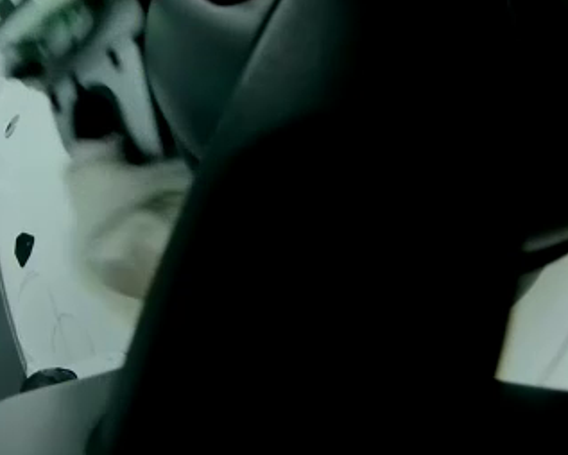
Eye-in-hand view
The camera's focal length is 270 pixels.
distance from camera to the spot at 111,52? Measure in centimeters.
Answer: 10.4 cm or so.
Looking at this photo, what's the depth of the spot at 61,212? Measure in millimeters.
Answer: 338 mm.
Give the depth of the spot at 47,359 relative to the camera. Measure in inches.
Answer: Around 10.9 in.
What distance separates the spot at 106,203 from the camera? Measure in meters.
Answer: Close to 0.122 m.
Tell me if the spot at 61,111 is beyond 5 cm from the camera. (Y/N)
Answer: Y.
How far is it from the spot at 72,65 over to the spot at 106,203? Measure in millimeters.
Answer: 81 mm
